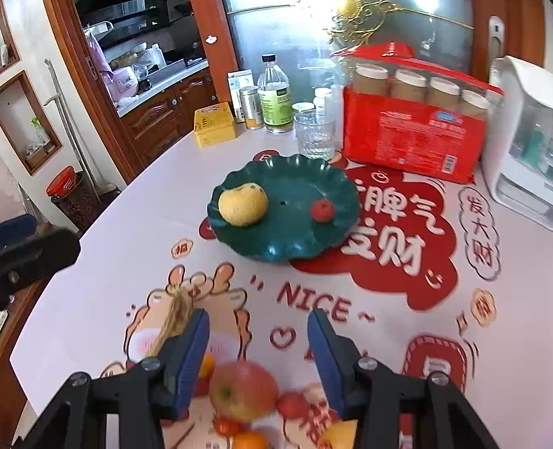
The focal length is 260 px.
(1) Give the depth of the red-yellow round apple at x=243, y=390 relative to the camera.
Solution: 19.1 cm.
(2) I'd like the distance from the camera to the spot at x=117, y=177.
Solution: 128.8 cm.
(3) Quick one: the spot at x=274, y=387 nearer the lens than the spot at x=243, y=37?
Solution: Yes.
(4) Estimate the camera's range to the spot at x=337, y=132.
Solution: 48.3 cm.
